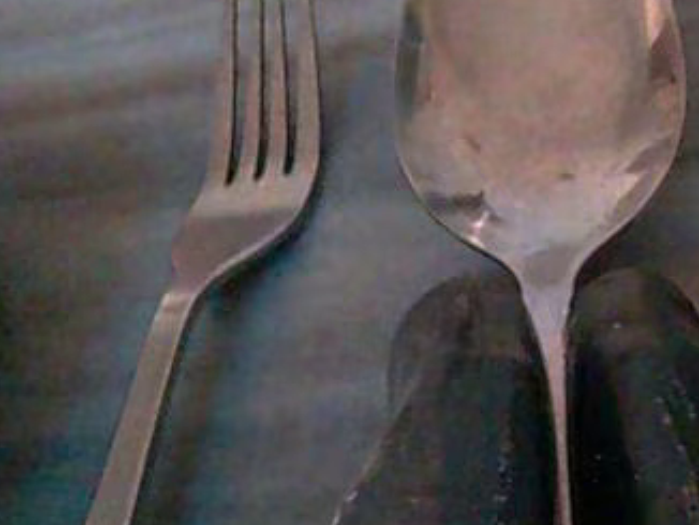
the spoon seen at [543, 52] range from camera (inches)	4.7
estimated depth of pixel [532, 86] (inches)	4.7
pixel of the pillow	not in view
